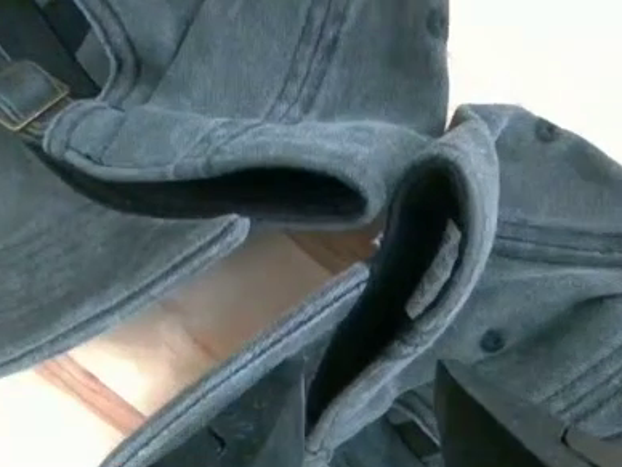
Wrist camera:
Measured sideways from the fingers, the position of the dark grey hat at (558,305) is 6.0 centimeters to the right.
Measured along the approach axis, the fingertips are short of the dark grey hat at (558,305) by 5.2 centimeters.
